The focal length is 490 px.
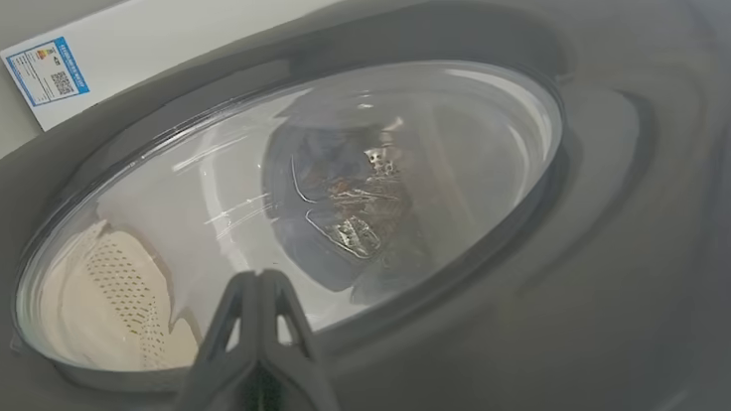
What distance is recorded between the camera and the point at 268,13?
0.427 meters

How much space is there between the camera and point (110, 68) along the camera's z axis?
0.506m

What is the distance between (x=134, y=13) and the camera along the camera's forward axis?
45.7 centimetres

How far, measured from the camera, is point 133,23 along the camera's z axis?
0.464 metres
